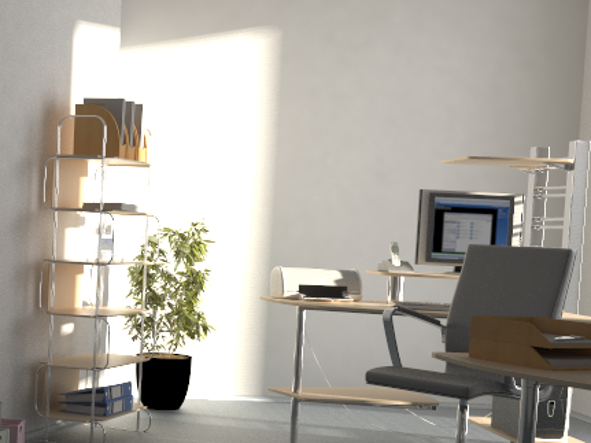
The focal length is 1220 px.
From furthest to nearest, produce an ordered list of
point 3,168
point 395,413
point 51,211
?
point 395,413
point 51,211
point 3,168

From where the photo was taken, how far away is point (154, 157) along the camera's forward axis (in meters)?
7.54

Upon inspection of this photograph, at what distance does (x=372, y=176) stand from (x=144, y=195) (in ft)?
4.74

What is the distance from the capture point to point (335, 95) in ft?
25.5

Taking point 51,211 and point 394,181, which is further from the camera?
point 394,181

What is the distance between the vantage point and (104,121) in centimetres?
585

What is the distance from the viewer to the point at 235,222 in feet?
25.1

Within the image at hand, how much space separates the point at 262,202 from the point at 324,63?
94 cm

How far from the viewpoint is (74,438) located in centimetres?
587

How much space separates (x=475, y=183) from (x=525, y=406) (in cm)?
482

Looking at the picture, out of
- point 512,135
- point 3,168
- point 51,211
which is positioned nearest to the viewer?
point 3,168

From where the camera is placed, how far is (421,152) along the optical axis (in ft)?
25.9

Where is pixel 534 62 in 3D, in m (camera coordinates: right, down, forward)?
(1.48, -0.99, 8.04)

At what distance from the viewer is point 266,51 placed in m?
7.69

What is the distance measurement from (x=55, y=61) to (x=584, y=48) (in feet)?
12.1

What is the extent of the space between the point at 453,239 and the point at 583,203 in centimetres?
63

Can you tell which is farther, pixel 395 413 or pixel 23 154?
pixel 395 413

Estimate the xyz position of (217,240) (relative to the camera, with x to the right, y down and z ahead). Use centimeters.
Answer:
(-49, 12, 762)

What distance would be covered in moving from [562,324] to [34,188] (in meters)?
3.06

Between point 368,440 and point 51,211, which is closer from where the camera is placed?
point 51,211

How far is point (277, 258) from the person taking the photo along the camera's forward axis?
770 centimetres

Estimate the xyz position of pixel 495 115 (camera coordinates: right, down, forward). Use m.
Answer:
(1.25, -0.66, 7.99)

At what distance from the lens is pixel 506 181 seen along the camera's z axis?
800cm
